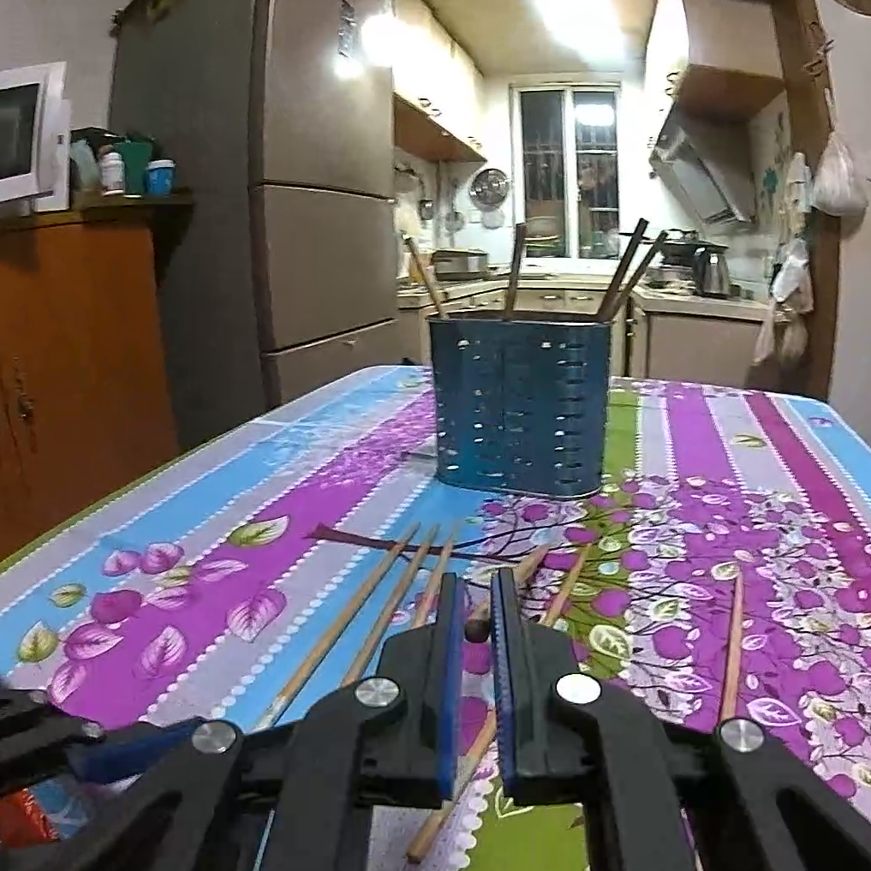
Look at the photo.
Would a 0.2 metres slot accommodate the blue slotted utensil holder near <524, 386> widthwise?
yes
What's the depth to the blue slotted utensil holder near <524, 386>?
~0.403 metres
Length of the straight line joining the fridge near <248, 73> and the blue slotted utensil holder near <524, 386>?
~0.991 metres
